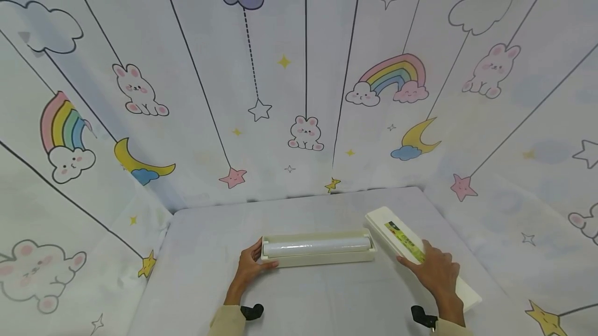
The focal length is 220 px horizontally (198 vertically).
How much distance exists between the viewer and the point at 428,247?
24.21 inches

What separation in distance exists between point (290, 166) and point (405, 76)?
0.458 m

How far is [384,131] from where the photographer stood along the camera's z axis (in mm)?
723

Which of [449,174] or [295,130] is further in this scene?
[449,174]

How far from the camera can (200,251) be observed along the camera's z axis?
71.8cm

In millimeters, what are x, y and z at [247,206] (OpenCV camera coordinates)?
(-196, 168, 874)

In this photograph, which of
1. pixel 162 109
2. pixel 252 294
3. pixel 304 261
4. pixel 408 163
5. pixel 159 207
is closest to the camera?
pixel 162 109

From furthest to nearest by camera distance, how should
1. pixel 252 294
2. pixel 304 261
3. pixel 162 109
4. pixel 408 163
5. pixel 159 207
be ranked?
pixel 408 163
pixel 159 207
pixel 304 261
pixel 252 294
pixel 162 109

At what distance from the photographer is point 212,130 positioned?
2.080ft

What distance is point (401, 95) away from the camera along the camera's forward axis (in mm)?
627

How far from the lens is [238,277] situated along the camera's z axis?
58.1 centimetres

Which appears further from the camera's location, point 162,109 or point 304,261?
point 304,261

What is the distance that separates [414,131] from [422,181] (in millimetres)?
312

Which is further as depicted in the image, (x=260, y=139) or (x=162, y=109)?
(x=260, y=139)

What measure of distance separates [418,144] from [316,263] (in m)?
0.562

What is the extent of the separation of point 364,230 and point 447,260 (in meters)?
0.270

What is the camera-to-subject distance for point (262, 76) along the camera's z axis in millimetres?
542

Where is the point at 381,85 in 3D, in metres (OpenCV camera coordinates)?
(0.221, -0.243, 0.578)

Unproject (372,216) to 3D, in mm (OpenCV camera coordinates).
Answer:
(249, 179, 726)

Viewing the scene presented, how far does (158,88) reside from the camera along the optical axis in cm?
51.4

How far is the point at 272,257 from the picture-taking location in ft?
2.171

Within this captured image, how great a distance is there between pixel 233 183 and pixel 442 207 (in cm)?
78.0

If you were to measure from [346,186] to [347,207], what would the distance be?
0.314 feet
